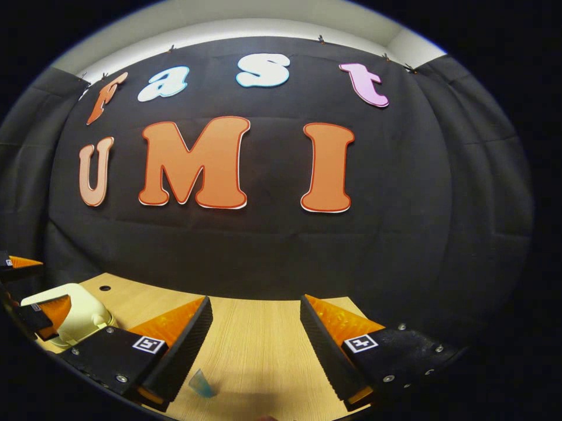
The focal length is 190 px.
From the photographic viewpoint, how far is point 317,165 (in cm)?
51.6

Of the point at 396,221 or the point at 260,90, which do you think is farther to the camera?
the point at 396,221

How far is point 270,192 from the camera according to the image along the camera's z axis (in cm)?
52.0

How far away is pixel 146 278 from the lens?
1.819 ft

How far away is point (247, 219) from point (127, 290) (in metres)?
0.59

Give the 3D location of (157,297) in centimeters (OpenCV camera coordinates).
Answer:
(-43.7, 36.2, 51.2)

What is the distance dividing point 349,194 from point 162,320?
1.801 feet

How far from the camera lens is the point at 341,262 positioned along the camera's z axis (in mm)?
579

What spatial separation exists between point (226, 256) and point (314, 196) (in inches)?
13.15

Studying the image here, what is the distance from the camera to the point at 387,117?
0.51m

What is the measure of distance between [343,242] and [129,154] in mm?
791

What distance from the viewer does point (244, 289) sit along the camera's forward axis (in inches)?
22.99

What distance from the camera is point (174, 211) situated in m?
0.51

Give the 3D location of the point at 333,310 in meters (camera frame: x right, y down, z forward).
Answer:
(0.040, 0.079, 0.113)

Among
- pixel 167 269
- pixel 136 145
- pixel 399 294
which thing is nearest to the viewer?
pixel 136 145

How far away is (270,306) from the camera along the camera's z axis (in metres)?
0.56

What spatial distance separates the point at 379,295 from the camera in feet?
2.01

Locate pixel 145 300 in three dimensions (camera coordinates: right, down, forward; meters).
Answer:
(-0.470, 0.367, 0.472)

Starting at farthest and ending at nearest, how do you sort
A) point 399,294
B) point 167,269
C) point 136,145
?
point 399,294 > point 167,269 > point 136,145

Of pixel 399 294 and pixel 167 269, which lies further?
pixel 399 294

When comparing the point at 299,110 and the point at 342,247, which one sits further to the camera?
the point at 342,247

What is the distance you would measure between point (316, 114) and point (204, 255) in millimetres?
607

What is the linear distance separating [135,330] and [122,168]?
2.188 feet
